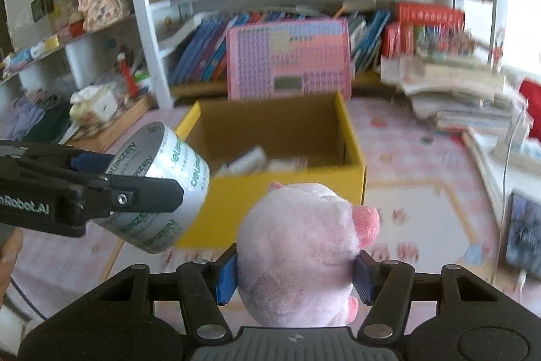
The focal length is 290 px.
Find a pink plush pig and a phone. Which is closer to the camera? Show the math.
Pink plush pig: pixel (299, 252), depth ≈ 11.3 cm
Phone: pixel (527, 237), depth ≈ 28.8 cm
Compare the depths: 11.3 < 28.8
Closer: pink plush pig
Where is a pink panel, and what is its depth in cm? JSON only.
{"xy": [288, 58], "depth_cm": 67.8}
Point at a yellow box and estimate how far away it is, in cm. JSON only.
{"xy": [231, 202], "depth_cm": 29.9}
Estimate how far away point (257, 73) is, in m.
0.69
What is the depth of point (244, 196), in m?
0.29
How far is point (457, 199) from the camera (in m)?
0.39
